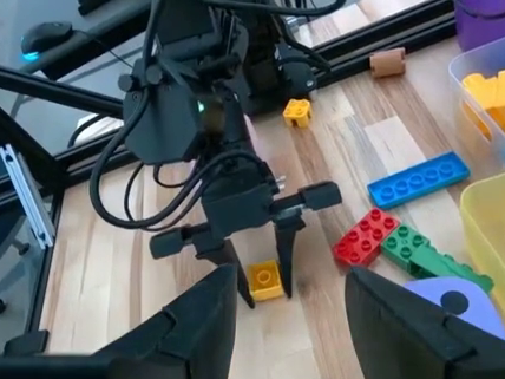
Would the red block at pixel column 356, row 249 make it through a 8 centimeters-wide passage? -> Yes
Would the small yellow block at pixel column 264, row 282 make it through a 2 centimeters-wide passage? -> No
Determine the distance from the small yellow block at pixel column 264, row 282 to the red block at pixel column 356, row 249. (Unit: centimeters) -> ~9.4 centimeters
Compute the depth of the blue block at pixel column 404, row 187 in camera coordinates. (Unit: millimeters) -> Estimated at 401 millimeters.
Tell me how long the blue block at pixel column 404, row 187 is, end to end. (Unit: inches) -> Maybe 3.8 inches.
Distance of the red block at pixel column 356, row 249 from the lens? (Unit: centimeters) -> Estimated at 36.7 centimeters.
